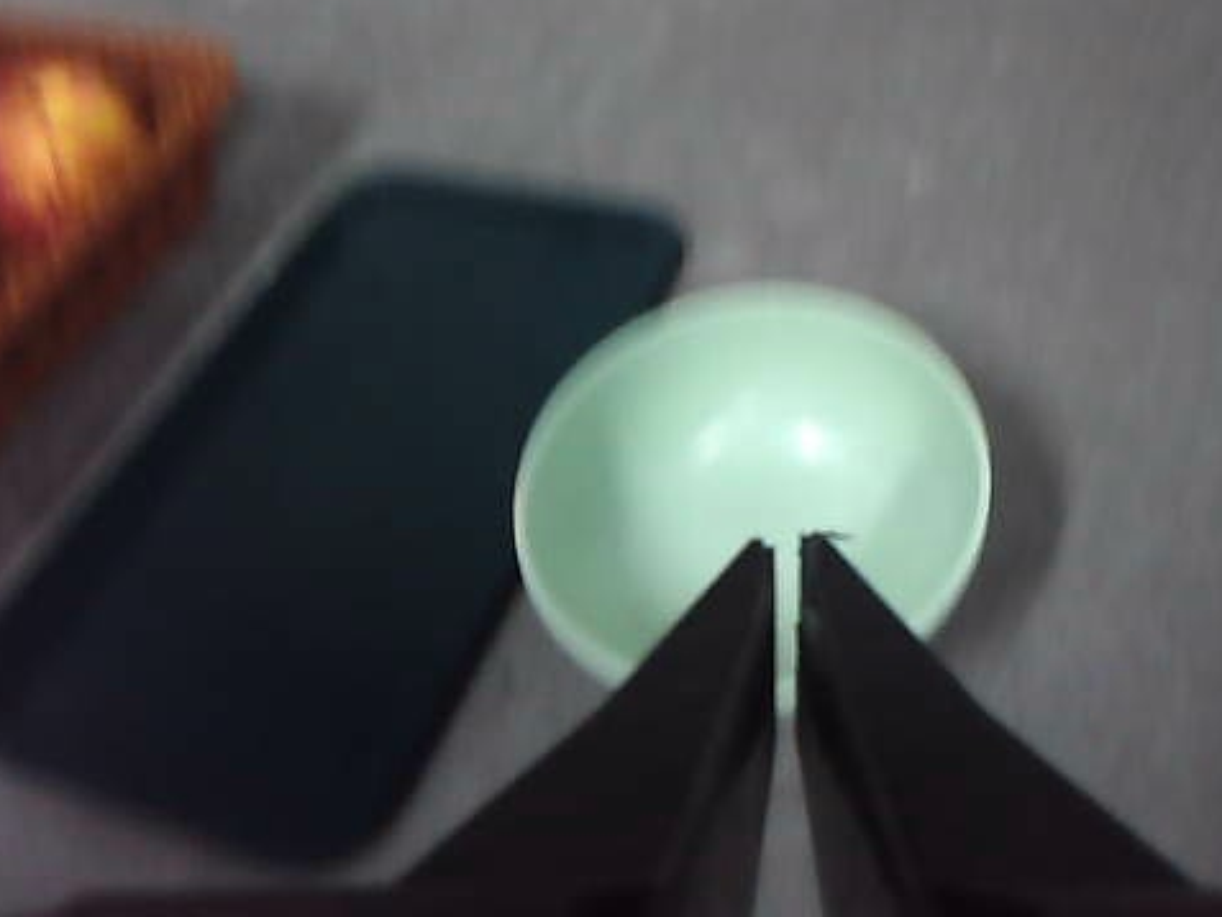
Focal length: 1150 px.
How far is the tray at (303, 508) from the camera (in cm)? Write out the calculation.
Physical span ≈ 25.8 cm
Opposite edges: (137, 811), (465, 179)
Span in pixels = √((465 - 137)² + (811 - 179)²) = 712 px
Depth = focal length · physical span / span in pixels = 1150 · 25.8 / 712 = 41.7 cm
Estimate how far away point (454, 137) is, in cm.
52.1
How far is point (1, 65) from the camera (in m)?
0.518
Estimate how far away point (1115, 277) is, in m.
0.432
